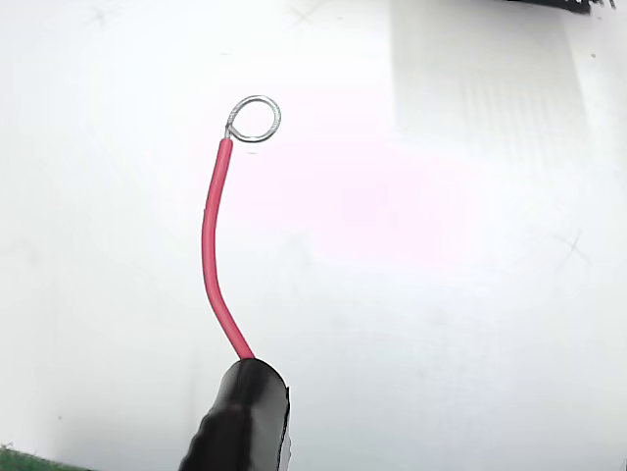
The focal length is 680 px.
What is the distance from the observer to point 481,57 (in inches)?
11.57

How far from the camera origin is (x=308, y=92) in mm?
283

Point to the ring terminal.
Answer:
[255, 119]

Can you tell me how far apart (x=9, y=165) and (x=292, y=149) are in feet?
0.42

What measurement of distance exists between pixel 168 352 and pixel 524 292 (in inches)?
5.25

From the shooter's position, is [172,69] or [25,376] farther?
[172,69]

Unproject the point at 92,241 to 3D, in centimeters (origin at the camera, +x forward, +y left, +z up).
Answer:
(25.2, 9.4, -0.2)

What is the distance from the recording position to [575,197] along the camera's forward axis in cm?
26.3

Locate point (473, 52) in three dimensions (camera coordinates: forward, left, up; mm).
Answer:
(295, -65, 85)

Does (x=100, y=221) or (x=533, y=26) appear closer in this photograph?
(x=100, y=221)

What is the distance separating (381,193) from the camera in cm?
26.2

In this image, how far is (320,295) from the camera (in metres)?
0.24

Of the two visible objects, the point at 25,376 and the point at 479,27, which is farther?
the point at 479,27

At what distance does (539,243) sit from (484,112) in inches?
2.52

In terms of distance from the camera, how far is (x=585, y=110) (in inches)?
11.14

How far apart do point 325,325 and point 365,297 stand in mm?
18

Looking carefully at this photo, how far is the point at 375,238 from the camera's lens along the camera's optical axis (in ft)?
0.83

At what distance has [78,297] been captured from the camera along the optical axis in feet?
0.79
